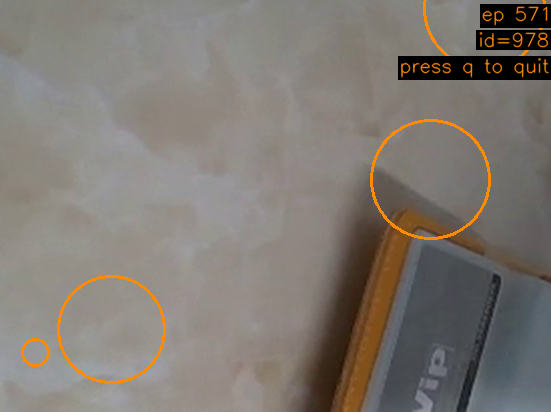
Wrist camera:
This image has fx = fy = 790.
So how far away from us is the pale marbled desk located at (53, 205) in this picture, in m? 0.172
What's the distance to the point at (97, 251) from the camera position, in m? 0.180
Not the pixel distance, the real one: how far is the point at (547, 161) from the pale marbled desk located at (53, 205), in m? 0.196
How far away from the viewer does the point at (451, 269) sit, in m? 0.243
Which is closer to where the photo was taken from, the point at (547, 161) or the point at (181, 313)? point at (181, 313)
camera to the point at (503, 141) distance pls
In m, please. 0.277
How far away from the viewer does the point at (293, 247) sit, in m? 0.218
